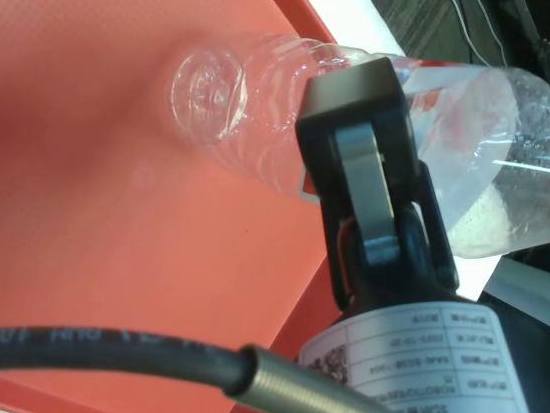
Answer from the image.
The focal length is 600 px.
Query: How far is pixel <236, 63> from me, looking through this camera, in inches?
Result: 10.9
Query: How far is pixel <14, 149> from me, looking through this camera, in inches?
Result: 10.9
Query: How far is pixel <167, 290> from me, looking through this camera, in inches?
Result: 13.9
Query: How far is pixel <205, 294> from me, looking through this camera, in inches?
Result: 14.7
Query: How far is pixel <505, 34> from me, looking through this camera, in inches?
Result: 73.1
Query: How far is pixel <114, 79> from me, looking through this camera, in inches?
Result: 11.7
